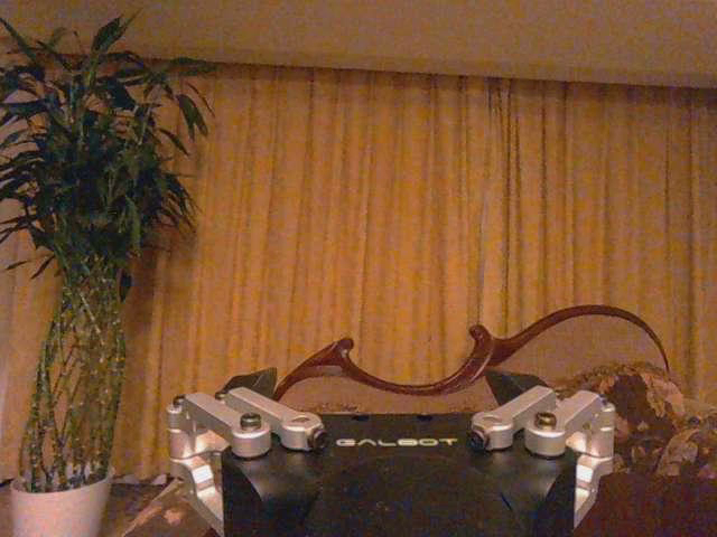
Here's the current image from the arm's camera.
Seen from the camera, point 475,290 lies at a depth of 2.38 m.
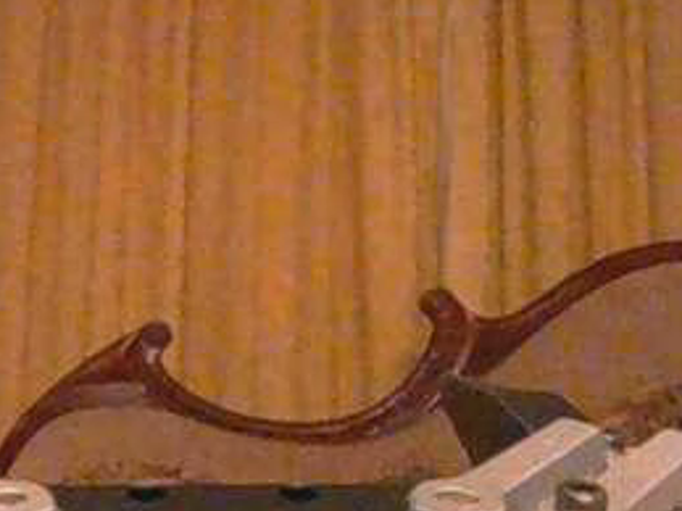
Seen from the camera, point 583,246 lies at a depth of 2.68 m.
